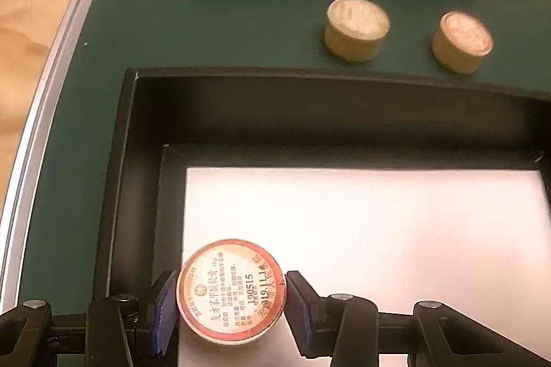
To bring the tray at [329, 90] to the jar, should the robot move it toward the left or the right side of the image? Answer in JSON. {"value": "left"}
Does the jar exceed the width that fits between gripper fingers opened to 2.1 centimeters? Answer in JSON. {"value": true}
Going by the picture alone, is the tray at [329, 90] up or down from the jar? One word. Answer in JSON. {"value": "up"}
